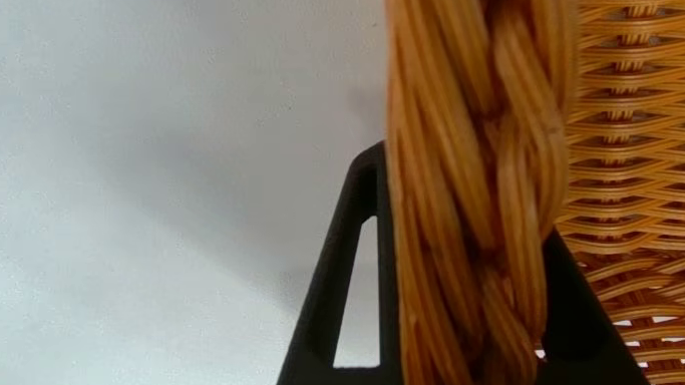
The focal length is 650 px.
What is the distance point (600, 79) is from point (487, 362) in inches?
3.00

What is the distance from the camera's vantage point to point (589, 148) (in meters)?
0.134

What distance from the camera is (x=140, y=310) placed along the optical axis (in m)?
0.178

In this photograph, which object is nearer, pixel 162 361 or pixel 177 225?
pixel 177 225

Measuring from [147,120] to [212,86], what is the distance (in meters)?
0.017

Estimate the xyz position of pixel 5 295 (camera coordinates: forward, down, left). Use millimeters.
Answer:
(172, 26, 86)

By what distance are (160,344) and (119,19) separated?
9.5 centimetres

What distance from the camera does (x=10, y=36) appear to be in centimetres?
13.3

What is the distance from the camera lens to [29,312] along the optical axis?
17.6 cm

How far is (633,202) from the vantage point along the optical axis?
5.55 inches

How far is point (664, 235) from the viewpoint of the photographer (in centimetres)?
14.6

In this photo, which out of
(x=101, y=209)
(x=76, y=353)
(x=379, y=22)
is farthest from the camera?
(x=76, y=353)

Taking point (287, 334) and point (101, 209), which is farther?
point (287, 334)

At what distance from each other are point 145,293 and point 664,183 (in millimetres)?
131

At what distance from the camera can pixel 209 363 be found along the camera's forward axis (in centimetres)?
19.2

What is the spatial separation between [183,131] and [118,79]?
1.7 centimetres

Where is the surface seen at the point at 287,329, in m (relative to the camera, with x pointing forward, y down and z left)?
(0.187, 0.039, 0.015)

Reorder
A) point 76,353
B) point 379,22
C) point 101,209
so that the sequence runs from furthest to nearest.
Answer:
point 76,353
point 101,209
point 379,22

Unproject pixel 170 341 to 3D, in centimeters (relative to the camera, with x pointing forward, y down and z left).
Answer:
(18.6, 4.2, 4.8)

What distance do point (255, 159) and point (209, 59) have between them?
0.027m

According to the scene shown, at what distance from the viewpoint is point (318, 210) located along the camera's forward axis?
16.4 centimetres

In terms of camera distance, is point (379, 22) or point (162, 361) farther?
point (162, 361)

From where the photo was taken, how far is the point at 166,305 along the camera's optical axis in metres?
0.178
